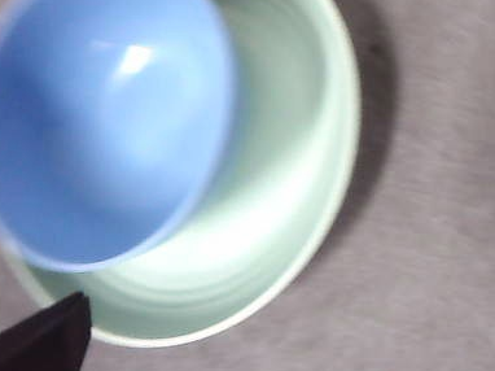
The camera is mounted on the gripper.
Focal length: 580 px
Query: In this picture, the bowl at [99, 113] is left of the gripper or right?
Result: Left.
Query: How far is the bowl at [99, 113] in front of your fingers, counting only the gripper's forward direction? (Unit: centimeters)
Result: 19.6 cm.
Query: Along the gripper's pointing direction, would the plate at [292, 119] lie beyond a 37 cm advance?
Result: No.
